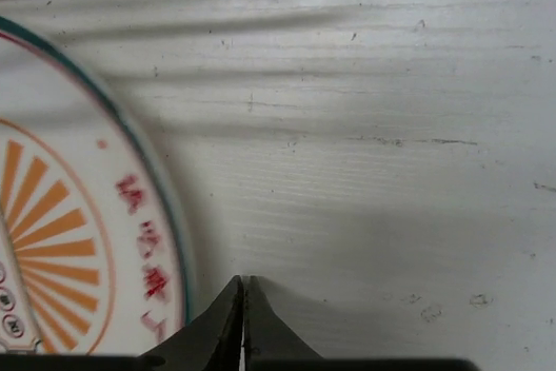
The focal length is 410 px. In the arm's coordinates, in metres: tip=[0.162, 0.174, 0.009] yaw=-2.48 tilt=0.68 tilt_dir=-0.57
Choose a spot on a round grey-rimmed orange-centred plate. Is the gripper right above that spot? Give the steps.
Round grey-rimmed orange-centred plate: at (55, 251)
Spot straight below the gripper: (245, 287)
Offset right in the picture ≈ -0.078 m
Offset up in the picture ≈ 0.009 m
Picture right, in the arm's axes = (cos(yaw), sin(yaw)) = (cos(-2.48), sin(-2.48)) = (-0.789, -0.614)
Picture up, in the arm's axes = (-sin(yaw), cos(yaw)) = (0.614, -0.789)
Move = offset right · picture right + offset up · picture up = -0.078 · (-0.789, -0.614) + 0.009 · (0.614, -0.789) = (0.067, 0.041) m
Goal = tip + move = (0.162, 0.174) + (0.067, 0.041) = (0.229, 0.215) m
Distance to move = √(0.067² + 0.041²) = 0.079 m
Lined up (within 0.02 m)? 0.079 ≥ 0.02, so no
